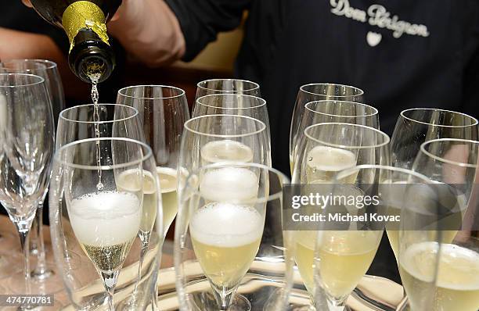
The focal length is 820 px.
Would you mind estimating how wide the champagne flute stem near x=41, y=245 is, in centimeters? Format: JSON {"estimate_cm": 0.7}
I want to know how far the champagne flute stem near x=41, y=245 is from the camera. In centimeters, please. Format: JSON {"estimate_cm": 82.0}
